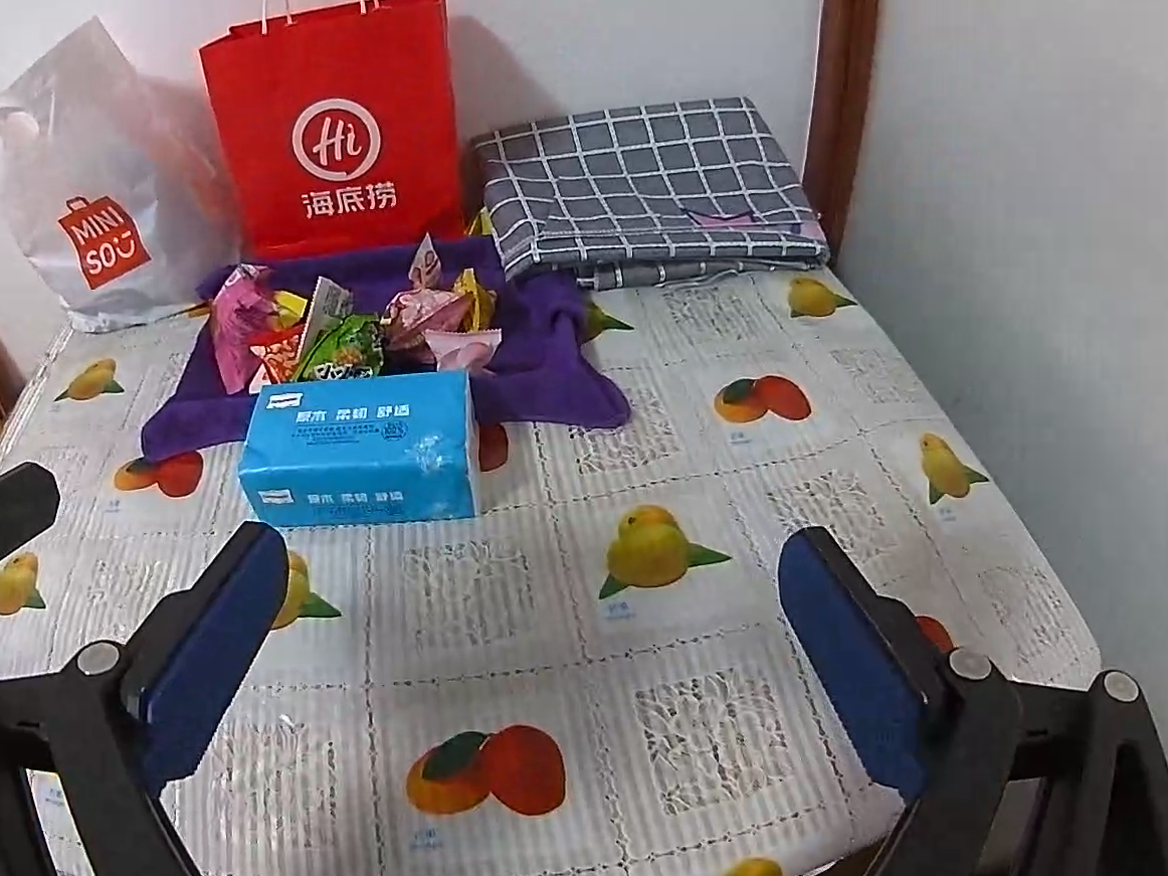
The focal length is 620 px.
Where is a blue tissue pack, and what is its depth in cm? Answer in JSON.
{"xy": [368, 451], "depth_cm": 37.2}
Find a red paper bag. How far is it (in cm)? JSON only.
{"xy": [334, 106], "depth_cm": 51.1}
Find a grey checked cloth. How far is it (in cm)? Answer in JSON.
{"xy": [658, 191], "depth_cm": 63.6}
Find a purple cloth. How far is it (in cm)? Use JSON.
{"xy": [541, 377], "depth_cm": 45.6}
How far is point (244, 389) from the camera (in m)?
0.494
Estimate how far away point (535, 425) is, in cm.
46.3
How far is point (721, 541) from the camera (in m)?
0.376
